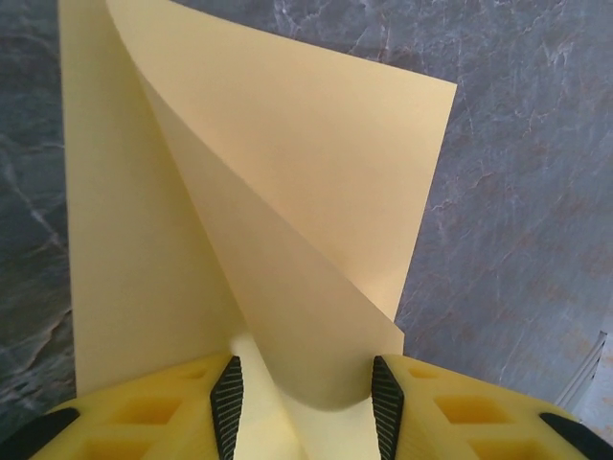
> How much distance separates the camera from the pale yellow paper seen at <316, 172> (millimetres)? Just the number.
93
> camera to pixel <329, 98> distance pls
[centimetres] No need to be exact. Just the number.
9
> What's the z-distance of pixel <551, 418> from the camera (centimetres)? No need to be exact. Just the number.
6
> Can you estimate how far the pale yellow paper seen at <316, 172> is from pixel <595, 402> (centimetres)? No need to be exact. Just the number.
71
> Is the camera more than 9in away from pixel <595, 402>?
yep
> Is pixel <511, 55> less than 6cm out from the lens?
nope
